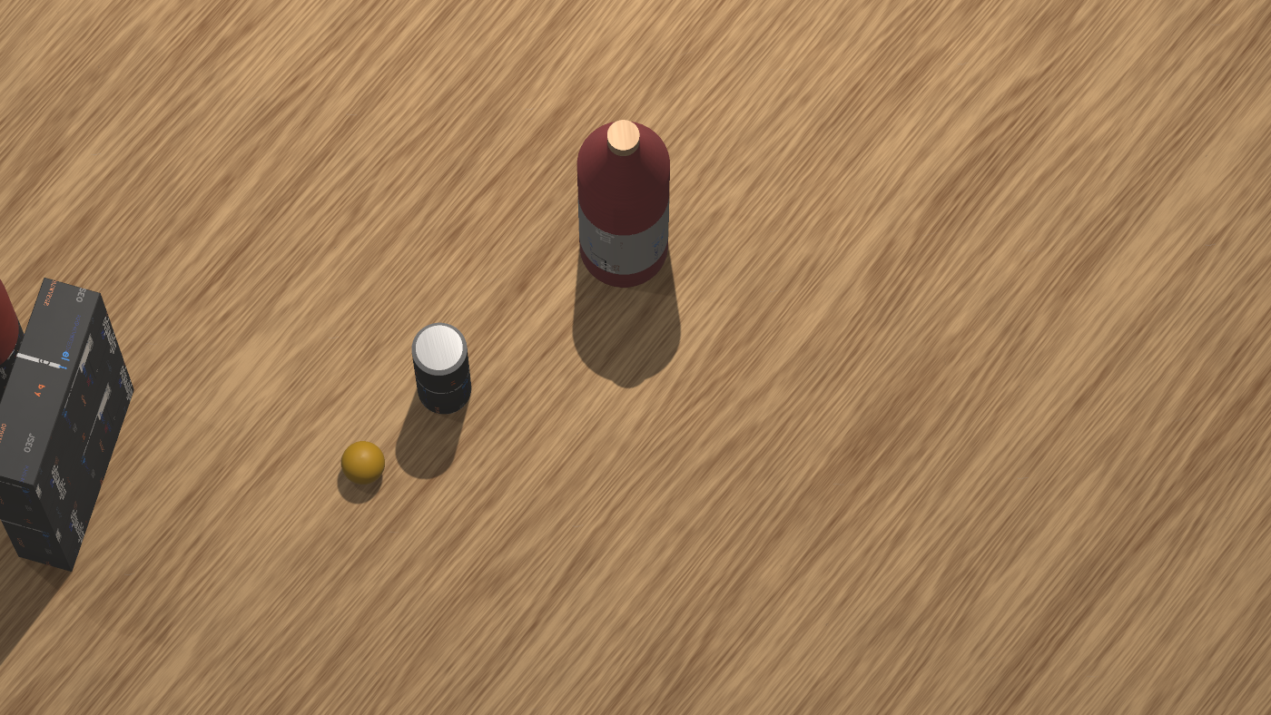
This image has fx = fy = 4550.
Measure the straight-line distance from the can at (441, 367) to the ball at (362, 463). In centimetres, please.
14
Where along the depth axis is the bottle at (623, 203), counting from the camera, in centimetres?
427
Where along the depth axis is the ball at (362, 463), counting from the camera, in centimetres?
439
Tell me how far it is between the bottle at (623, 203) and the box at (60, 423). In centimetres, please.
56
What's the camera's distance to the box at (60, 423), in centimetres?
416
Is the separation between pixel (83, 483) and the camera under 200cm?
no
